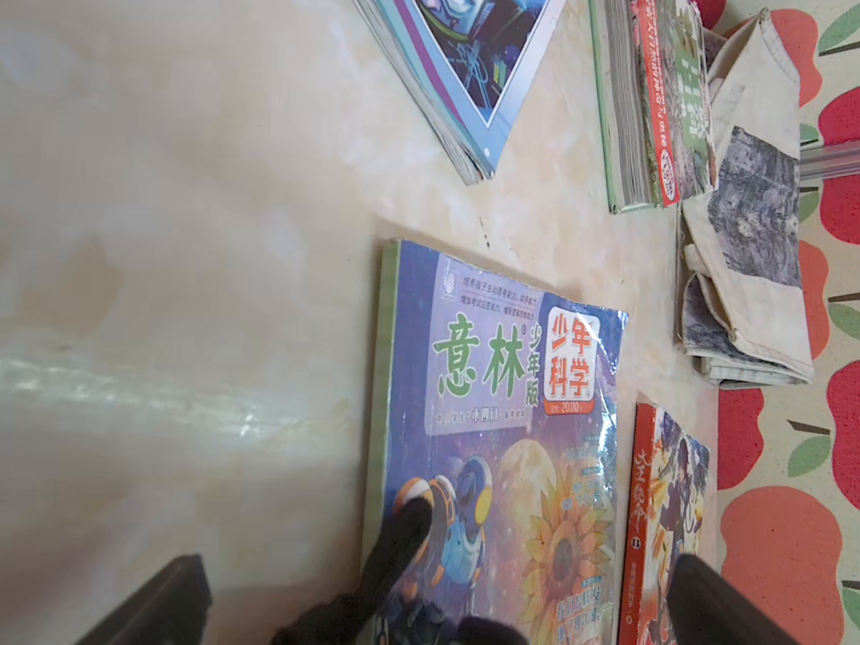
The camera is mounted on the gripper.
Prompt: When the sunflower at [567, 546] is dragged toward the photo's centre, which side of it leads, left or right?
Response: left

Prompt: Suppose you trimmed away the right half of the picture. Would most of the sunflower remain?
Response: no

